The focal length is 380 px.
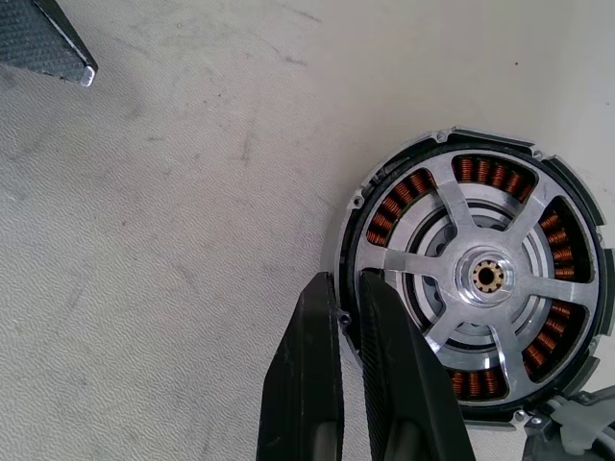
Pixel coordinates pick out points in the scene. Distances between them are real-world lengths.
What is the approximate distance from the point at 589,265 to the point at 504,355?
0.034m

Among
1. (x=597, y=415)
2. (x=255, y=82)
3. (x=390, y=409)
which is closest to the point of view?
(x=390, y=409)

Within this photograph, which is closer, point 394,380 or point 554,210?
point 394,380

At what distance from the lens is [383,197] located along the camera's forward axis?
0.337 feet

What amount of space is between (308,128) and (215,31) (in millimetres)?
46

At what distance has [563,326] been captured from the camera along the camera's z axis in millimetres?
103

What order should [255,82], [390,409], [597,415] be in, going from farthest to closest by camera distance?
[255,82]
[597,415]
[390,409]

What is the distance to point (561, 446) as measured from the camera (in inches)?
3.57

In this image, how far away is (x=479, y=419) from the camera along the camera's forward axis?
0.328 feet

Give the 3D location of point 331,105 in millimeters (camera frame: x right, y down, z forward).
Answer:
(10, -45, 137)

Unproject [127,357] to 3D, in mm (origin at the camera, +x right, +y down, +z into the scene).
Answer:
(-48, 35, 103)

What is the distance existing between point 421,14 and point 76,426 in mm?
189

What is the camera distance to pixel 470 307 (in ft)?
0.329

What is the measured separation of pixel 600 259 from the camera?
0.333 feet

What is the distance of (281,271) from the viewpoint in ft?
0.389

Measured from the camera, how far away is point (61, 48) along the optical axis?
0.307 feet

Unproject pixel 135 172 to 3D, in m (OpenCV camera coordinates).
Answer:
(-0.050, -0.017, 0.114)

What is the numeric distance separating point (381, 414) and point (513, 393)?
5.5 centimetres

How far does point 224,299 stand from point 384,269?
0.156ft

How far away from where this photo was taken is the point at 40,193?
0.105 metres

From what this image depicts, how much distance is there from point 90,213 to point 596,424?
0.465 feet

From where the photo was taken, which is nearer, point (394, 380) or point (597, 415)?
point (394, 380)

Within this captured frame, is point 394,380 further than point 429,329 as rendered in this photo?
No
